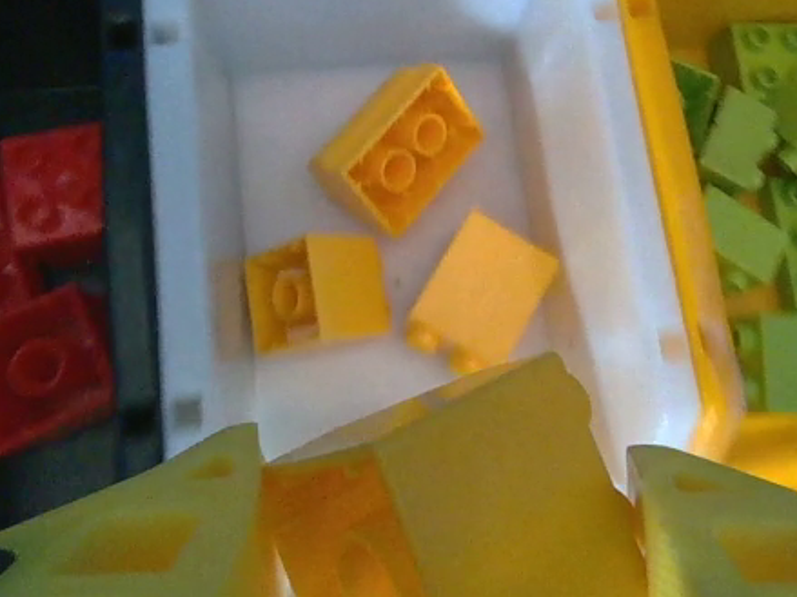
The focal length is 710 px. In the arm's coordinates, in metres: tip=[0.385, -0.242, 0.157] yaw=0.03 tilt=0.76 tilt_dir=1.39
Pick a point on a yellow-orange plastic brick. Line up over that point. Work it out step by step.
Yellow-orange plastic brick: pixel (496, 485)
Where the gripper would land: (459, 481)
Gap right in the image ≈ 0.002 m
Gap up in the image ≈ 0.001 m
Image right, in the arm's axes = (cos(yaw), sin(yaw)) = (cos(0.03), sin(0.03)) = (1.000, 0.030)
Image up, in the arm's axes = (-sin(yaw), cos(yaw)) = (-0.030, 1.000)
Move = gap right · image right + gap up · image up = 0.002 · (1.000, 0.030) + 0.001 · (-0.030, 1.000) = (0.002, 0.001) m
New position = tip + move = (0.385, -0.242) + (0.002, 0.001) = (0.387, -0.241) m
Distance to move = √(0.002² + 0.001²) = 0.002 m
Lined up already (within 0.02 m)? 0.002 < 0.02, so yes
